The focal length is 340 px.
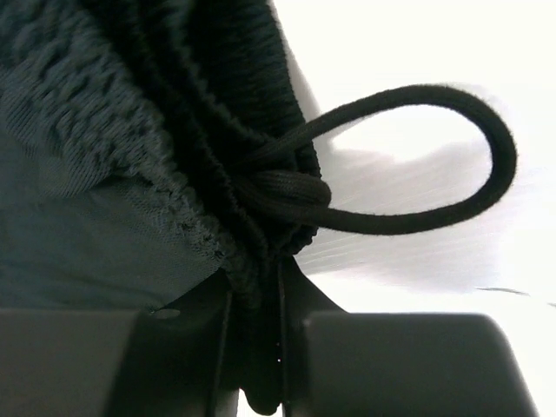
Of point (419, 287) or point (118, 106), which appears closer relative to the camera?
point (118, 106)

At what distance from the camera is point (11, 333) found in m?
0.033

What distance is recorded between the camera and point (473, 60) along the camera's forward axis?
100mm

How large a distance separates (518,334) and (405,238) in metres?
0.068

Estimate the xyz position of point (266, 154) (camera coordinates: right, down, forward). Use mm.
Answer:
(-4, -19, 110)

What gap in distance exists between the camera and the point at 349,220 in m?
0.102

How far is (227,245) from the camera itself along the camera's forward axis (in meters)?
0.104

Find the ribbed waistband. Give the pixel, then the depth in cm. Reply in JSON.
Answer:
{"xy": [217, 148], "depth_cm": 11.4}

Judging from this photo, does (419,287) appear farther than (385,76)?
Yes

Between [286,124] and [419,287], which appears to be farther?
[419,287]

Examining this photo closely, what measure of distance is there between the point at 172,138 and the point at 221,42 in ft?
0.113

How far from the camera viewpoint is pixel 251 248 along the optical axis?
11.1 centimetres

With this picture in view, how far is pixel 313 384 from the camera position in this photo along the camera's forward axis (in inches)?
1.21

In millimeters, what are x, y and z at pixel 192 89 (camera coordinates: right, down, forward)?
(-27, -39, 107)

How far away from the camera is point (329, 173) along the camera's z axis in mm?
139

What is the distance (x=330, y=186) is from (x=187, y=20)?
0.079 m

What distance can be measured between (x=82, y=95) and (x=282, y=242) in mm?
82

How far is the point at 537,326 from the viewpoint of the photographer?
0.143m
